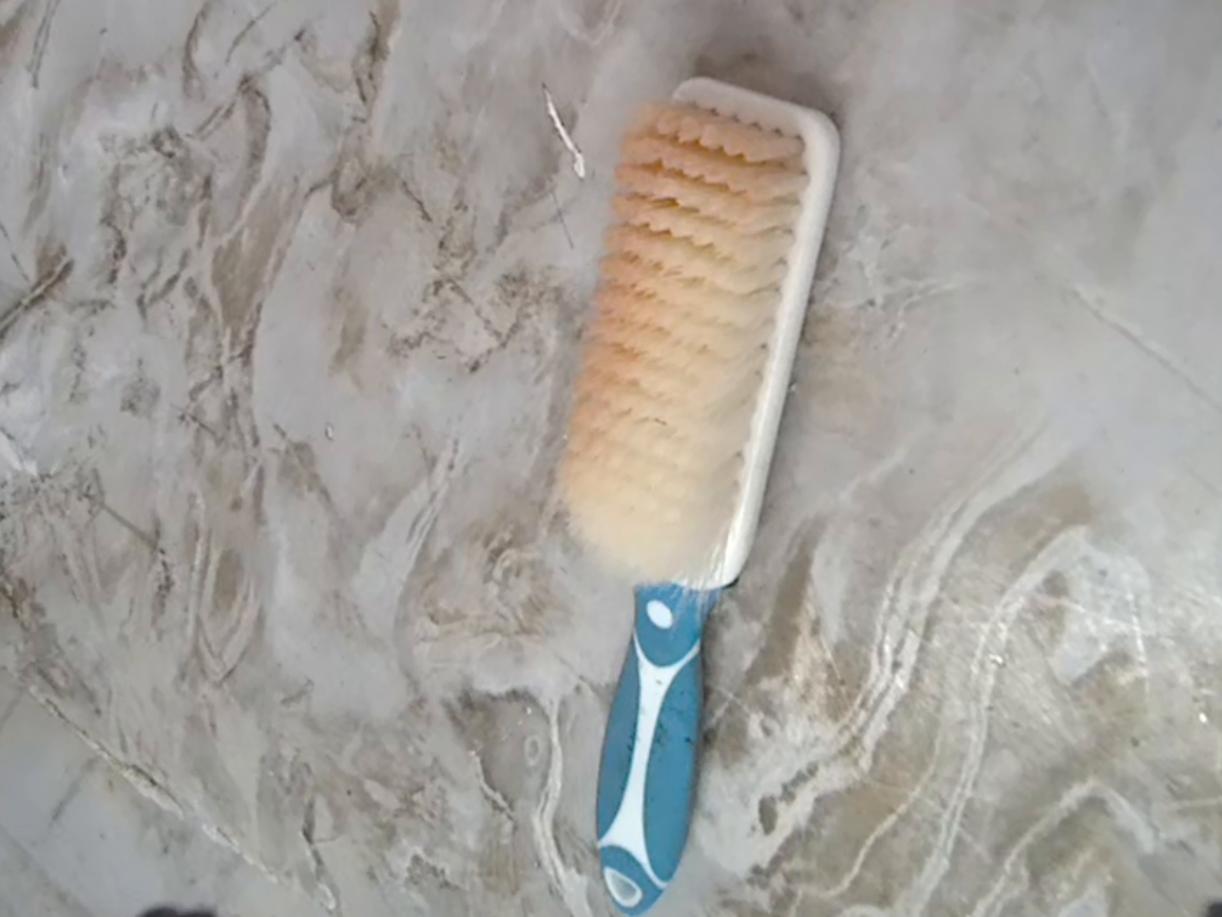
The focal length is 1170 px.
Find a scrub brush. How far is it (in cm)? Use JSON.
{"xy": [723, 180], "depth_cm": 19.6}
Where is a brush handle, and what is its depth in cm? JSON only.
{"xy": [664, 654], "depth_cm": 25.3}
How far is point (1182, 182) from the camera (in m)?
0.189
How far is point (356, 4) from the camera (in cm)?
26.0
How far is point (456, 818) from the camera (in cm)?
31.9
